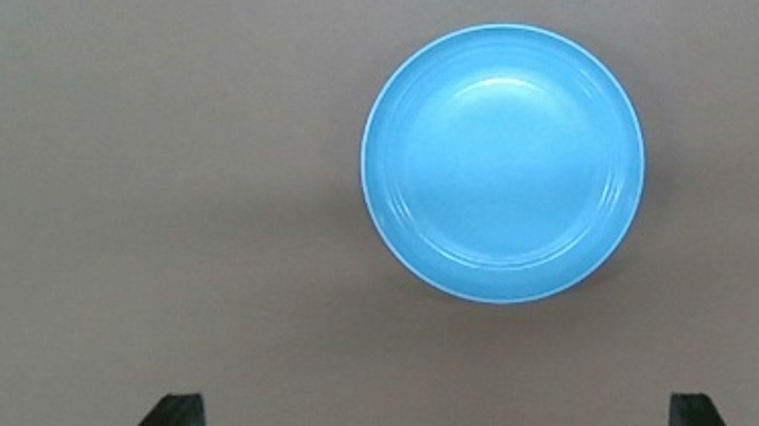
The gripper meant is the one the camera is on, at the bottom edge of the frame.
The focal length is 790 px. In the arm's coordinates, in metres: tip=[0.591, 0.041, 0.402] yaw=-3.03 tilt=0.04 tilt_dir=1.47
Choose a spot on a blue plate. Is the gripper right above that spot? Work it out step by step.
Blue plate: pixel (504, 151)
Where the gripper would land: (480, 130)
Offset right in the image ≈ 0.017 m
Offset up in the image ≈ -0.015 m
Image right, in the arm's axes = (cos(yaw), sin(yaw)) = (cos(-3.03), sin(-3.03)) = (-0.994, -0.111)
Image up, in the arm's axes = (-sin(yaw), cos(yaw)) = (0.111, -0.994)
Move = offset right · image right + offset up · image up = 0.017 · (-0.994, -0.111) + (-0.015) · (0.111, -0.994) = (-0.019, 0.013) m
New position = tip + move = (0.591, 0.041) + (-0.019, 0.013) = (0.572, 0.054) m
Distance to move = √((-0.019)² + 0.013²) = 0.023 m
Lined up (within 0.02 m)? 0.023 ≥ 0.02, so no
